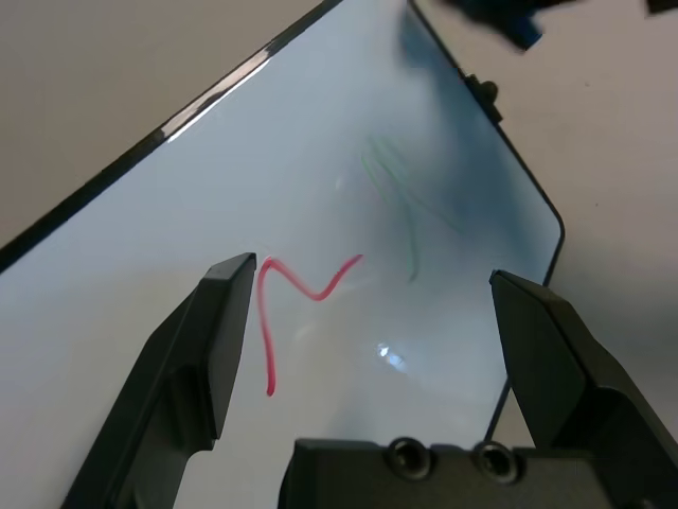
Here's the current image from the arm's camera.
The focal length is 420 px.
i need the depth for pixel x=628, y=469
Use cm. Tell me briefly.
Depth: 7.3 centimetres.

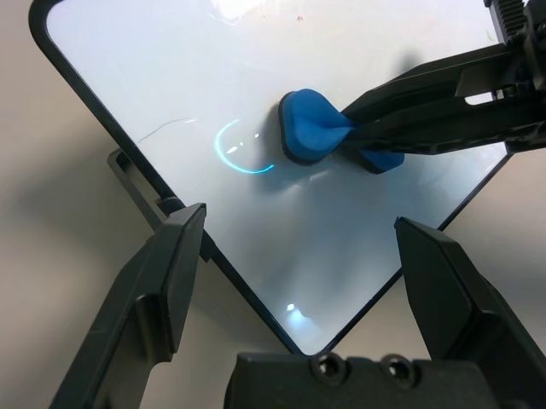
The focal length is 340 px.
i need the depth for pixel x=236, y=165
Use cm. Tell me briefly.
Depth: 16.7 centimetres.

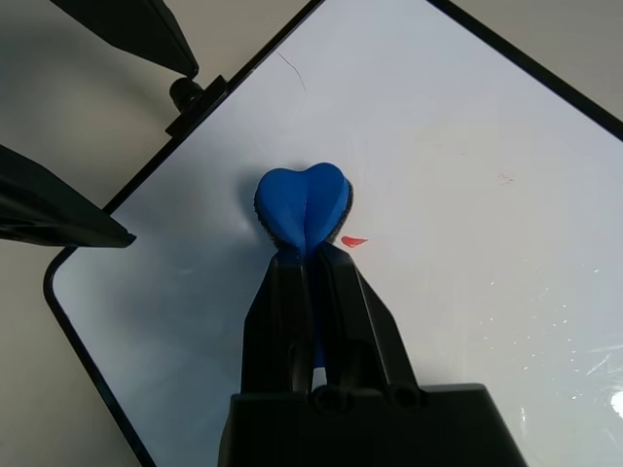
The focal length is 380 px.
i need the depth for the eraser at x=305, y=199
Use cm. Tell me briefly.
Depth: 14.1 centimetres.

